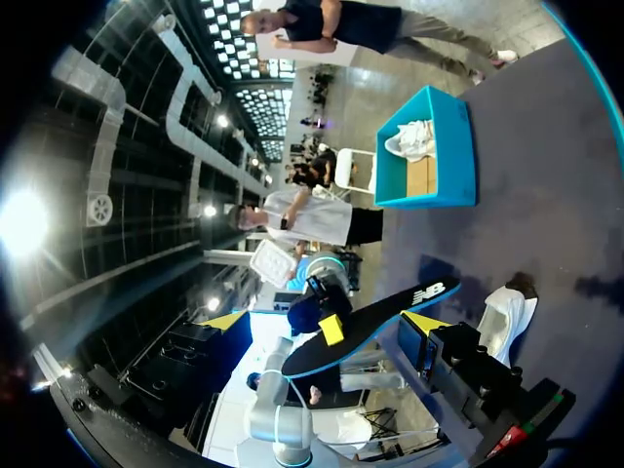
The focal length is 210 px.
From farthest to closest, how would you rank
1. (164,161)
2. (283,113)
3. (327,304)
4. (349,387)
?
1. (283,113)
2. (164,161)
3. (349,387)
4. (327,304)

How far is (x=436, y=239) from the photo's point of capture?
57.1 cm

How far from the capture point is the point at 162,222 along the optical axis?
3.774 meters

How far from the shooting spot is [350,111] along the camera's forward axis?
13.928ft

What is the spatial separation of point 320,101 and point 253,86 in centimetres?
248.0

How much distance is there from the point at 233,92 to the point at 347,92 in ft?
13.920

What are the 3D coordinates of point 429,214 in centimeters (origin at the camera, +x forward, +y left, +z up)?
(61.0, -34.0, 8.4)

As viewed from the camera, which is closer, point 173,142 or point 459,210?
point 459,210

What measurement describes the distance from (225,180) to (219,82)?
3.634 metres

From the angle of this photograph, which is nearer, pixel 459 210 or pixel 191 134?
pixel 459 210

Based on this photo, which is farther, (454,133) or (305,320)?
(454,133)

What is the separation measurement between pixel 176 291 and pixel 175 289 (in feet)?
0.334

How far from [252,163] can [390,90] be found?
6.061m

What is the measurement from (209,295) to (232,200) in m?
3.547

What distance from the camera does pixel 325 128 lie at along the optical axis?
6.287 m

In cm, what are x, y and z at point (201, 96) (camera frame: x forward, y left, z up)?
(401.4, 359.5, 415.0)

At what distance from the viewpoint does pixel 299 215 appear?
1.647 metres

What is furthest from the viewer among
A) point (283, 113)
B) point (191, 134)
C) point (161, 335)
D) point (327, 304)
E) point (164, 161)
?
point (283, 113)

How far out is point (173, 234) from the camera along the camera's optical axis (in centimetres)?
423.3

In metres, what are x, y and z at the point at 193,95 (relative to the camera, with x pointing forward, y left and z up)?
(3.696, 3.640, 3.981)

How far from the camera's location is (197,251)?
538.8 centimetres

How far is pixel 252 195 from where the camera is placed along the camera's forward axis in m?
7.294

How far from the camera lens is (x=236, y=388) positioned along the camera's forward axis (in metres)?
2.687
